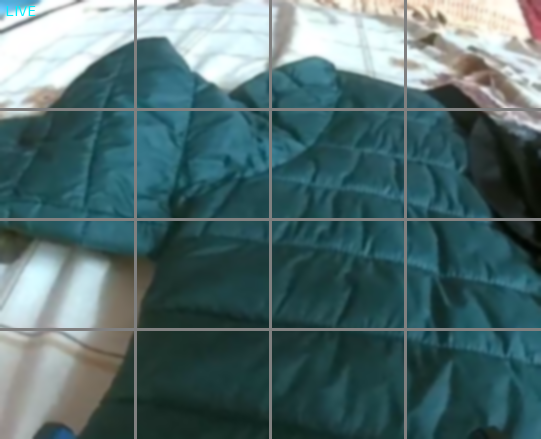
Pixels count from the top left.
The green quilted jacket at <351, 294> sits twenty centimetres from the camera.
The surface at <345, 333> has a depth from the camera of eighteen centimetres.
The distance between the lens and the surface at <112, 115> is twenty-five centimetres.
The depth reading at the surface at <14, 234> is twenty-seven centimetres.
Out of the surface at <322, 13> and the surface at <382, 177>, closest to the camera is the surface at <382, 177>.
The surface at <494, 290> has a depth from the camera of twenty-one centimetres.
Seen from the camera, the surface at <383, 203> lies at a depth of twenty-five centimetres.
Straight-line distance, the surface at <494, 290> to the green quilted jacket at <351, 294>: seven centimetres.
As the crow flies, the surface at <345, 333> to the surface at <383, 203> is nine centimetres.
